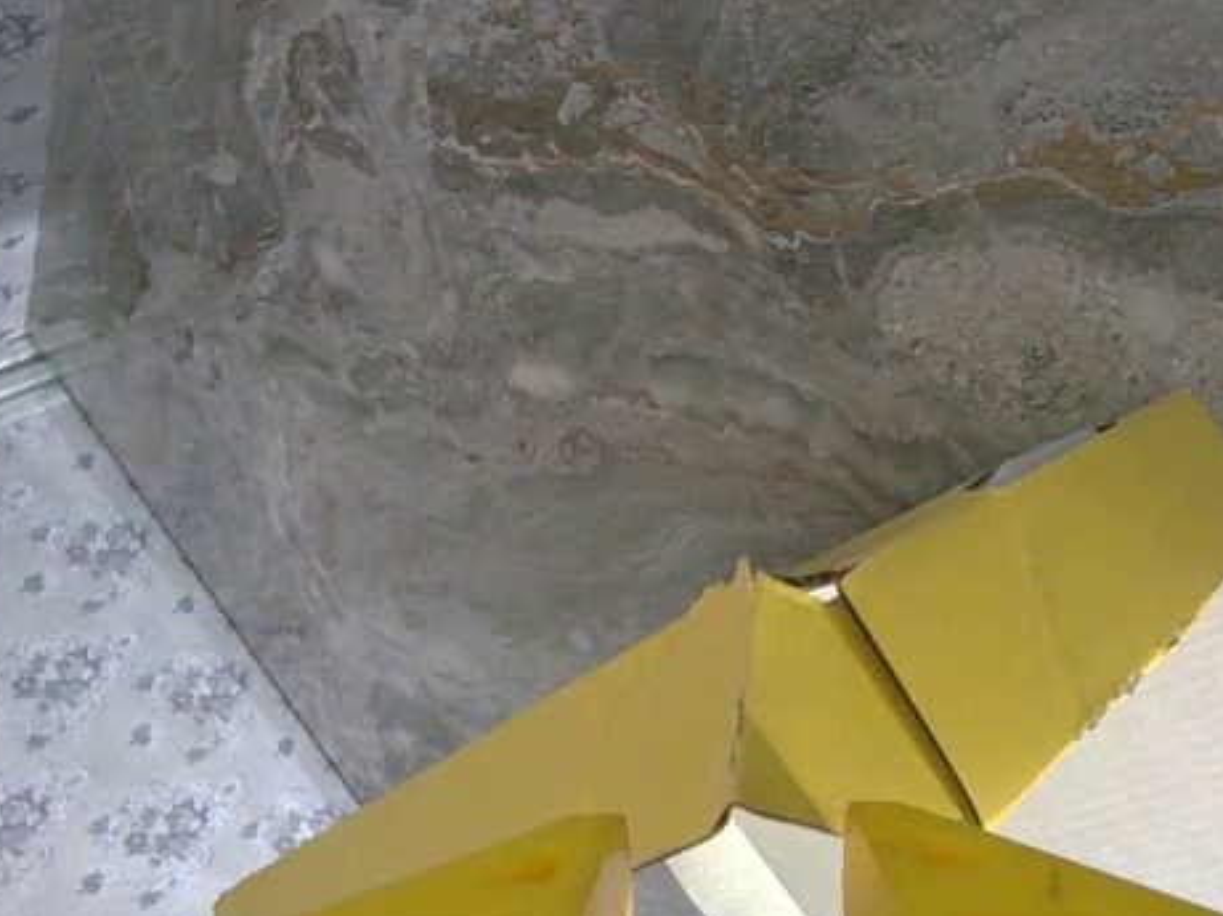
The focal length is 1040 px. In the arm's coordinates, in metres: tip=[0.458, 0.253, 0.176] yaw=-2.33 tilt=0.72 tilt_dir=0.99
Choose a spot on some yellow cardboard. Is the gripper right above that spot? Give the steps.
Yellow cardboard: at (993, 617)
Spot straight below the gripper: (817, 779)
Gap right in the picture ≈ -0.002 m
Gap up in the picture ≈ -0.008 m (measured in the arm's xy plane; from this camera angle, the point appears above the landing spot)
Picture right, in the arm's axes = (cos(yaw), sin(yaw)) = (cos(-2.33), sin(-2.33)) = (-0.688, -0.725)
Picture up, in the arm's axes = (-sin(yaw), cos(yaw)) = (0.725, -0.688)
Move = gap right · picture right + gap up · picture up = -0.002 · (-0.688, -0.725) + (-0.008) · (0.725, -0.688) = (-0.004, 0.007) m
Target = tip + move = (0.458, 0.253) + (-0.004, 0.007) = (0.454, 0.260) m
Distance to move = √((-0.004)² + 0.007²) = 0.008 m
Lined up (within 0.02 m)? 0.008 < 0.02, so yes
